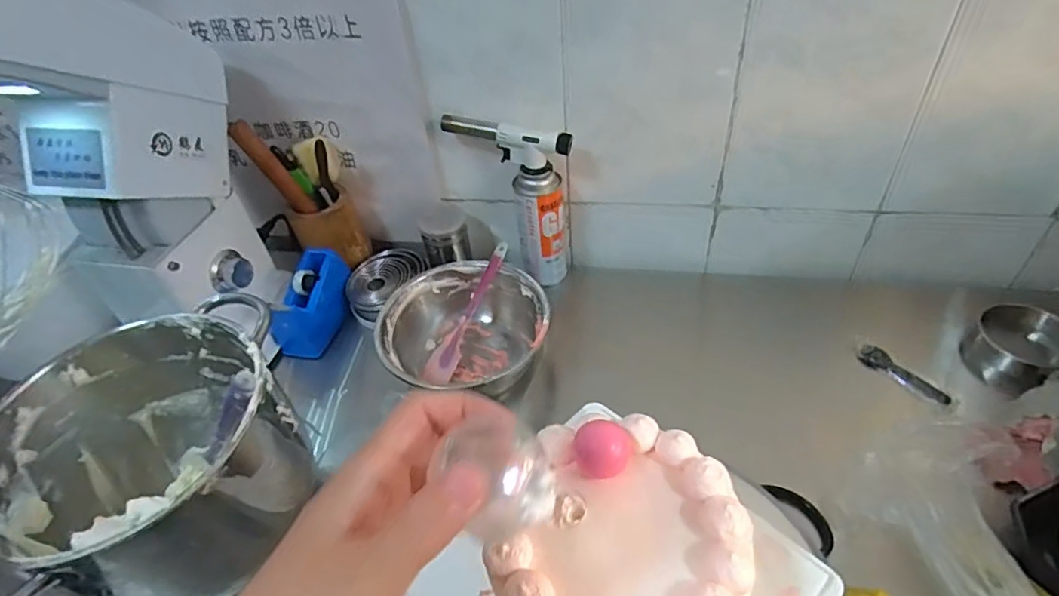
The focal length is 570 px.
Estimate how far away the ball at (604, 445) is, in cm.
36.0
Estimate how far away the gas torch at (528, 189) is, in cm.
80.2
